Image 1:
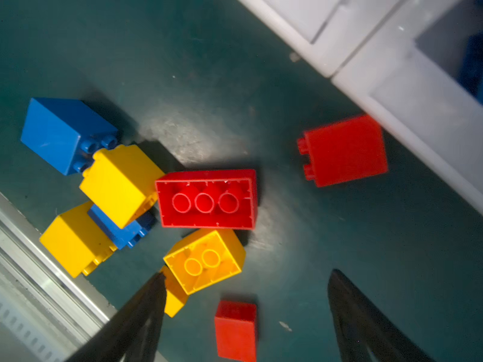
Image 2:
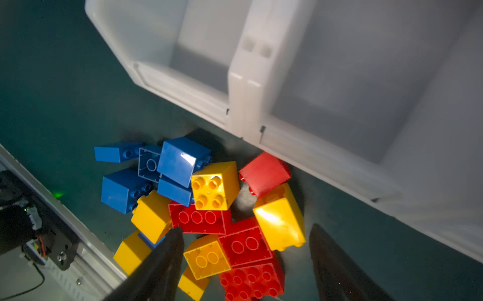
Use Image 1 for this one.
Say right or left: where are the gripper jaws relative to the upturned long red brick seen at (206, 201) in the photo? right
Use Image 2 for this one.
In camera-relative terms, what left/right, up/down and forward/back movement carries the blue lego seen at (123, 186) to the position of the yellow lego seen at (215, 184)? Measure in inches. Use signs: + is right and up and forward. 4.4, 0.5, -1.6
